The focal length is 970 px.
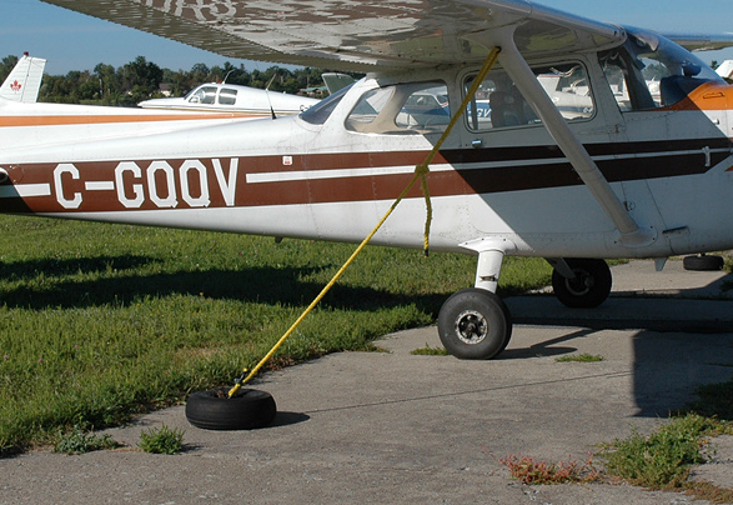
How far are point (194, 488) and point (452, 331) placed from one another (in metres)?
2.95

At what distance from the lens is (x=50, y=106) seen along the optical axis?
347 inches

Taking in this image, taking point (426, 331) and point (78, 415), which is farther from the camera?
point (426, 331)

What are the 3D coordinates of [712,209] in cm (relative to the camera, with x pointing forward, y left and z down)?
(694, -247, -31)

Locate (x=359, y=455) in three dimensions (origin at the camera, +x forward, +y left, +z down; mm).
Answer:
(4765, 37, 985)

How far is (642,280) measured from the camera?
404 inches

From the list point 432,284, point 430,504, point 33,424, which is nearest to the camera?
point 430,504

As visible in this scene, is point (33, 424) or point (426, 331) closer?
point (33, 424)

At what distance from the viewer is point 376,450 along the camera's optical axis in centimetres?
484

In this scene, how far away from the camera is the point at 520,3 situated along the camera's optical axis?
5.74m

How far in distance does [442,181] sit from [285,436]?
9.82ft

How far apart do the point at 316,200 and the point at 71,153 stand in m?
2.30

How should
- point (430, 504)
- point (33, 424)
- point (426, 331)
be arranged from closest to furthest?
point (430, 504), point (33, 424), point (426, 331)

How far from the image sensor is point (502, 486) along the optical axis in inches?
169

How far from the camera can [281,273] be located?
10437 mm

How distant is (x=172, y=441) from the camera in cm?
484

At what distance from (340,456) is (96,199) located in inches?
178

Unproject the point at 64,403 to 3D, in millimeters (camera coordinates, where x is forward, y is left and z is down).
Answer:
(5378, 1670, 829)

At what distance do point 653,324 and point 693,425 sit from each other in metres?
3.06

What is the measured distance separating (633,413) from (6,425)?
336 cm

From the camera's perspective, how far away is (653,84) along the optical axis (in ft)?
23.2

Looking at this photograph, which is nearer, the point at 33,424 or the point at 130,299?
the point at 33,424

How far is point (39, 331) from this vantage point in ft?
24.1
